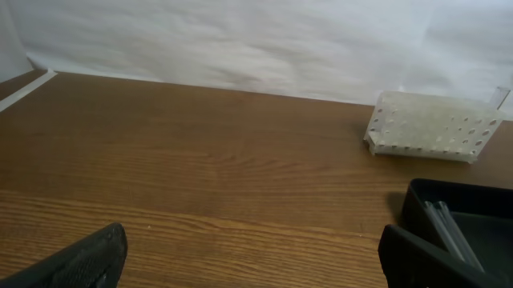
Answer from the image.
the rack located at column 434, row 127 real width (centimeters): 10.5
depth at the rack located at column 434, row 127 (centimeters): 42.7
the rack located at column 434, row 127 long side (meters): 0.202
